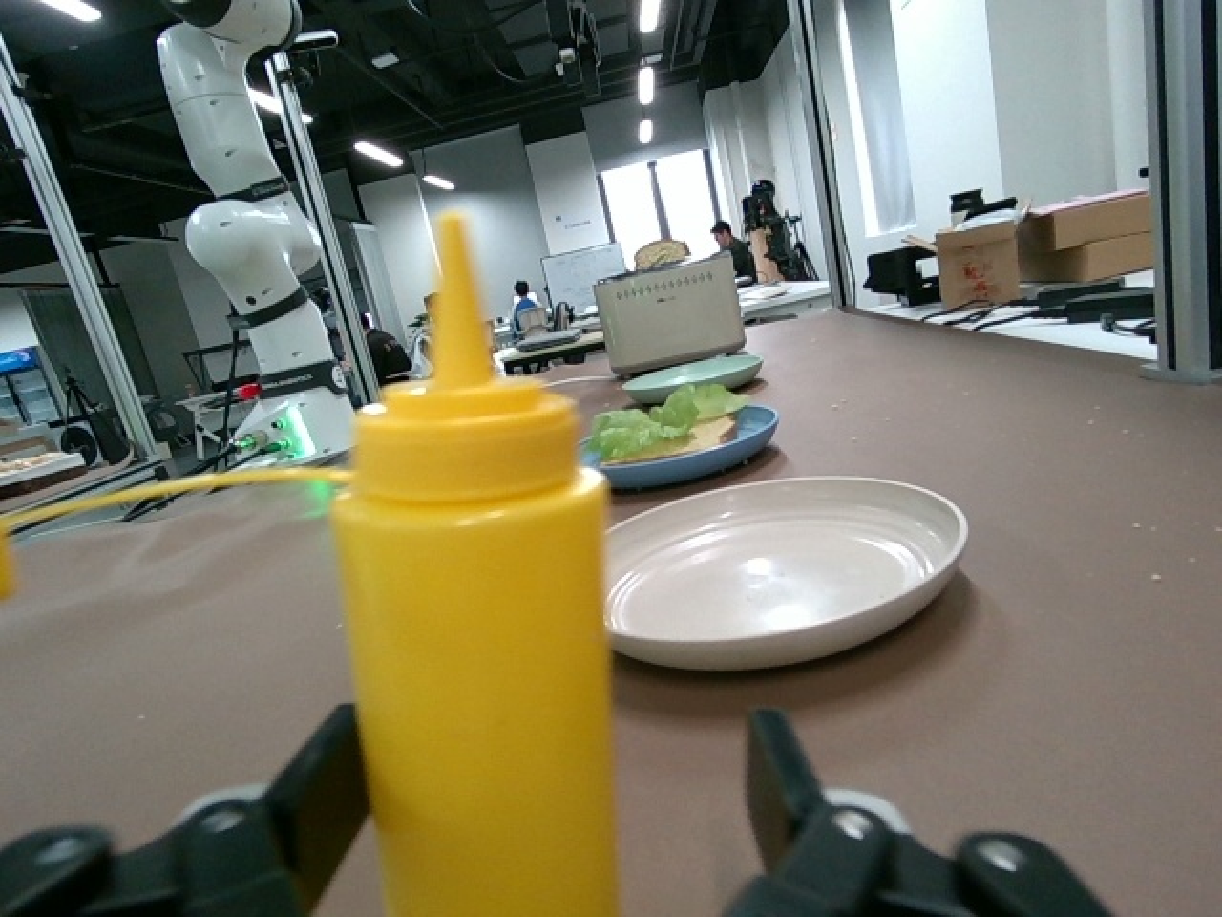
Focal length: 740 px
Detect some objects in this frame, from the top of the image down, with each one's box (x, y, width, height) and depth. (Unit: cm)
cardboard box: [1020, 191, 131, 61], 130.2 cm
yellow squeeze bottle: [332, 216, 285, 701], 10.1 cm
cardboard box: [936, 222, 84, 86], 128.5 cm
cardboard box: [1020, 233, 133, 50], 130.3 cm
silver toaster: [594, 252, 151, 124], 127.4 cm
light green plate: [622, 353, 140, 52], 95.1 cm
green lettuce: [590, 384, 158, 76], 66.4 cm
blue plate: [580, 405, 199, 84], 67.9 cm
bread slice: [601, 415, 136, 51], 65.6 cm
white plate: [605, 478, 363, 193], 37.6 cm

